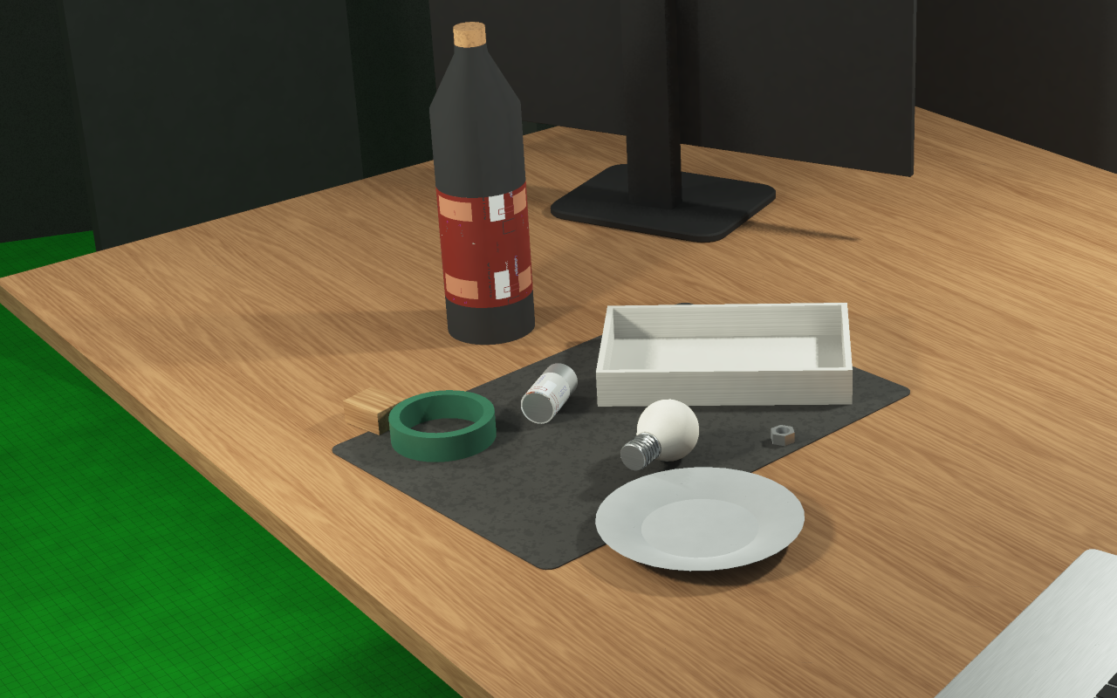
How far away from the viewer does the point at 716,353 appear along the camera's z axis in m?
2.01

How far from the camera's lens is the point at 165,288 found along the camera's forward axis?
2247 mm

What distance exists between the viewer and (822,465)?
180.7 centimetres

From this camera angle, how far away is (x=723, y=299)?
84.19 inches

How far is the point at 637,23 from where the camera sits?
2.27m

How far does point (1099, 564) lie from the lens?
1.61 metres

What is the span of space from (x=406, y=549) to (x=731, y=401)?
0.36 m

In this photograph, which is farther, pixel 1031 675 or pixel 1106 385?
pixel 1106 385

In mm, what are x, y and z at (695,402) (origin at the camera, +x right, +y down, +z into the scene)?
(126, 49, 1920)

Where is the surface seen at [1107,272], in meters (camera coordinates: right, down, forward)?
(0.562, -0.078, 2.147)

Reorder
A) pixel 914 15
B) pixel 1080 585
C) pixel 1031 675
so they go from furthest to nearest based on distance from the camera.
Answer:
pixel 914 15, pixel 1080 585, pixel 1031 675

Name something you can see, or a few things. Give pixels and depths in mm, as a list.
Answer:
- bulb (661, 434): 1790 mm

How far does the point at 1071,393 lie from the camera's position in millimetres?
1905

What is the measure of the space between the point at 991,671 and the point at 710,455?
0.41m

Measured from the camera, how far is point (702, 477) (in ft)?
5.81

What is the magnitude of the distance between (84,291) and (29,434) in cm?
135.0

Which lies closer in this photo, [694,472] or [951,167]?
[694,472]

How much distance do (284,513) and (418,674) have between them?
1.07 metres
